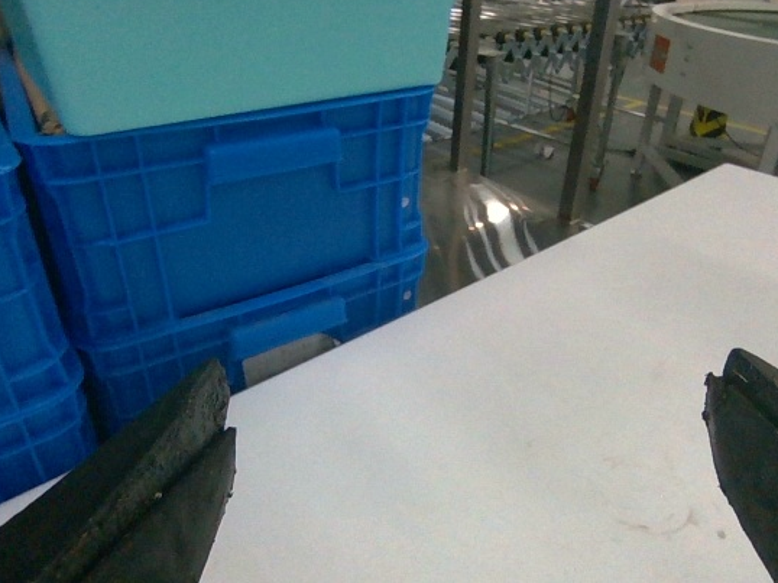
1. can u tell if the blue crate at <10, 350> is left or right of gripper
left
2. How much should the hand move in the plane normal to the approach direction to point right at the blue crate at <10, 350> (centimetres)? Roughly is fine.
26 centimeters left, 16 centimeters down
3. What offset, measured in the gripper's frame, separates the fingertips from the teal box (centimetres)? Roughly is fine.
18 centimeters left, 0 centimeters up, 30 centimeters forward
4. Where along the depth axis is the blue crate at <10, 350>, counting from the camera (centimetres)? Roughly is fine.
36 centimeters
